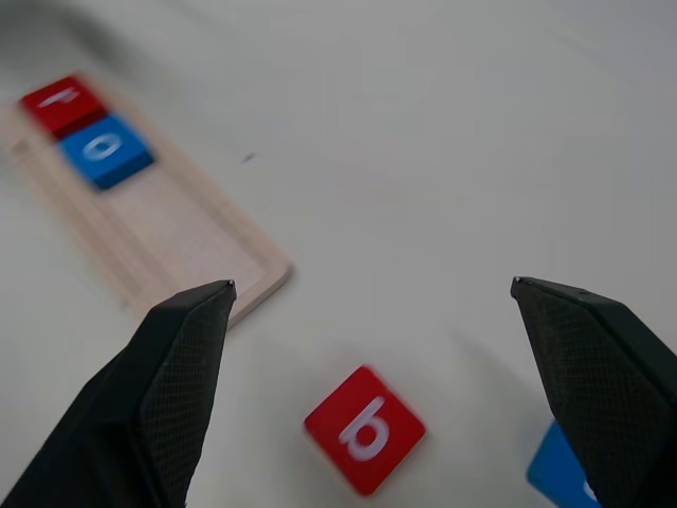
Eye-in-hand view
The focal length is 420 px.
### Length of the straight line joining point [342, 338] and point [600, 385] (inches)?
3.7 in.

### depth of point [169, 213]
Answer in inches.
6.8 in.

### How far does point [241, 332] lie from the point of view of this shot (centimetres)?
15.3 cm.

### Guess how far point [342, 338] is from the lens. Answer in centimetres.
15.5 cm.

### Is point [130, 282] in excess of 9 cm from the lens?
Yes.

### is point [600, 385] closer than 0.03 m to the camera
No.

